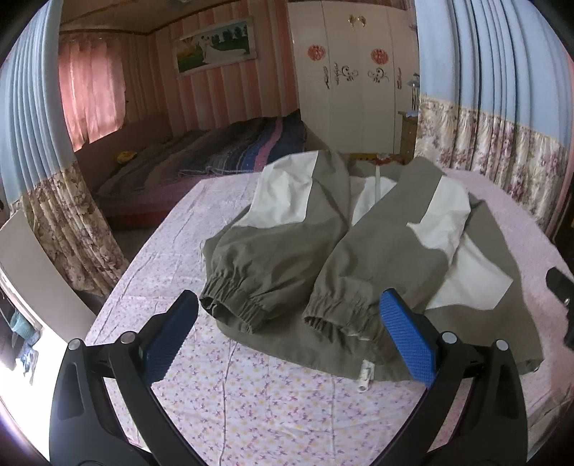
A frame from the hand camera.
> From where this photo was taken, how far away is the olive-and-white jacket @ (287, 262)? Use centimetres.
22.9 cm.
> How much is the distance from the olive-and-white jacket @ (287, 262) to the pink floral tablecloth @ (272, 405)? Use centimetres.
15.5 cm.
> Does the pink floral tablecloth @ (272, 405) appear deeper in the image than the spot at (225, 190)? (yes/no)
No.
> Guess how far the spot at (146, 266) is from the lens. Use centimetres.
35.8 cm.
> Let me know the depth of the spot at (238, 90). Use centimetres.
268.8 cm.
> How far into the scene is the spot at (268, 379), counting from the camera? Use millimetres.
195 mm.
